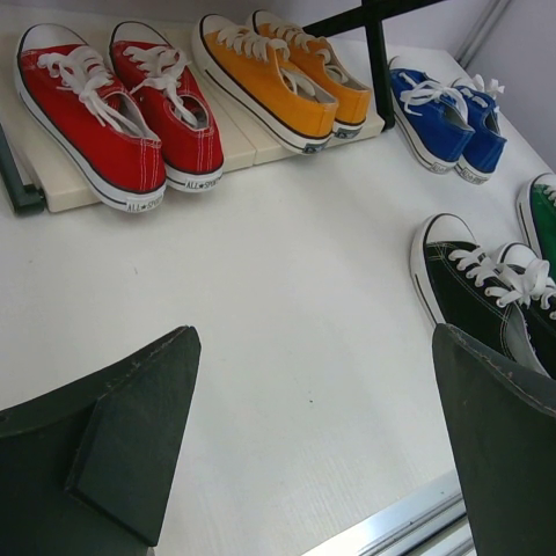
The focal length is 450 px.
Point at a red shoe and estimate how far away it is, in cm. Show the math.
Location: (82, 104)
Edges: (59, 143), (125, 90)
Size in the image = √((125 - 59)² + (143 - 90)²) = 85 px
Physical size ≈ 7.8 cm
Depth = focal length · physical size / size in the image = 450 · 7.8 / 85 = 41.3 cm
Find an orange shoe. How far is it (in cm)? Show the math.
Location: (248, 64)
Edges: (242, 105), (288, 54)
Size in the image = √((288 - 242)² + (105 - 54)²) = 69 px
Physical size ≈ 8.2 cm
Depth = focal length · physical size / size in the image = 450 · 8.2 / 69 = 53.5 cm
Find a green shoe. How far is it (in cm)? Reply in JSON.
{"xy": [554, 211], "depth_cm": 64.3}
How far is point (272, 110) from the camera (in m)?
0.53
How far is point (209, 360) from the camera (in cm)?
39.3
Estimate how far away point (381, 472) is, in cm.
39.1
